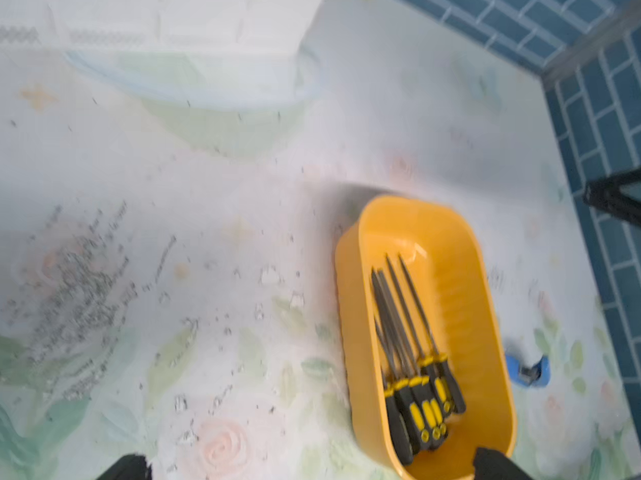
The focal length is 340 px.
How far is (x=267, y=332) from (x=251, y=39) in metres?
0.281

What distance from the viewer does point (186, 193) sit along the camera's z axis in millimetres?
304

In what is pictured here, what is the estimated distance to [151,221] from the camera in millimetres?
282

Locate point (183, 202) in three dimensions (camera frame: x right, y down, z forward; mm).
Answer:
(-122, -30, 300)

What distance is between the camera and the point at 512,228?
1.780 feet

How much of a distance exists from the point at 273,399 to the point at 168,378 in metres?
0.087

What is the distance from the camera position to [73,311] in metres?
0.238

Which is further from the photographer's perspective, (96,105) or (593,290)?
(593,290)

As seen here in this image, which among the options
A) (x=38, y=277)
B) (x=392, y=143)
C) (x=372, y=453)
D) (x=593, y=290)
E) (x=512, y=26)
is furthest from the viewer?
(x=512, y=26)

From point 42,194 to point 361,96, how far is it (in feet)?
1.189

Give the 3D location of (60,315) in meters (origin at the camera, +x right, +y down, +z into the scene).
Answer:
(-0.183, 0.050, 0.234)

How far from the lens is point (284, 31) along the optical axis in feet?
1.232

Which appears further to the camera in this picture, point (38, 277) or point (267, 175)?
point (267, 175)

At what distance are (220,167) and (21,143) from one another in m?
0.148

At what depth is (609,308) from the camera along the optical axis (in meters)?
0.624

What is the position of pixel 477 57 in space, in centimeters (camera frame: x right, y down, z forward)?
(28.9, -31.6, 66.0)

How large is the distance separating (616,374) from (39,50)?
2.786 ft

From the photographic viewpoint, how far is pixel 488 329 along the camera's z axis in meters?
0.355

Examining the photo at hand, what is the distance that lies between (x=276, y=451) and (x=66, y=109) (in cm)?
31.1

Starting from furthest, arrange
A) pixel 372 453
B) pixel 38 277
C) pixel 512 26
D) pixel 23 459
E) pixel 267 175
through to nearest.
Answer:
1. pixel 512 26
2. pixel 267 175
3. pixel 372 453
4. pixel 38 277
5. pixel 23 459

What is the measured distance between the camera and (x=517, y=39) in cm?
71.0

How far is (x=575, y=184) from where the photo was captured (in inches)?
28.45
